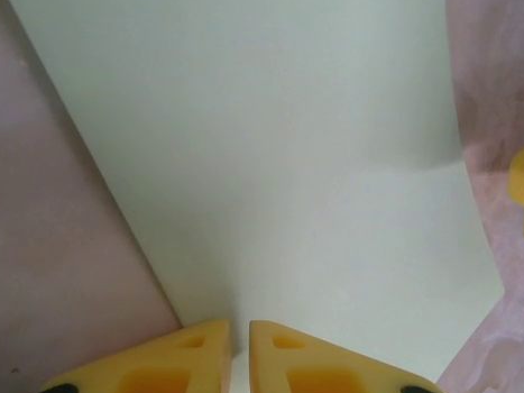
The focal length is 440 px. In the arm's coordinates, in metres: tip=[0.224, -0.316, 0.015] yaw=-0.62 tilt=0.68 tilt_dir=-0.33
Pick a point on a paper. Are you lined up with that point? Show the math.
Paper: pixel (246, 60)
Going straight down, the gripper lands at: (231, 334)
Gap right in the image: about 0.003 m
Gap up in the image: about 0.058 m
Image right, in the arm's axes = (cos(yaw), sin(yaw)) = (cos(-0.62), sin(-0.62)) = (0.814, -0.581)
Image up, in the arm's axes = (-sin(yaw), cos(yaw)) = (0.581, 0.814)
Move = gap right * image right + gap up * image up = 0.003 * (0.814, -0.581) + 0.058 * (0.581, 0.814) = (0.036, 0.045) m
Goal = tip + move = (0.224, -0.316) + (0.036, 0.045) = (0.260, -0.271) m
Distance to move = sqrt(0.036^2 + 0.045^2) = 0.058 m
Lined up (within 0.02 m)? 0.058 >= 0.02, so no
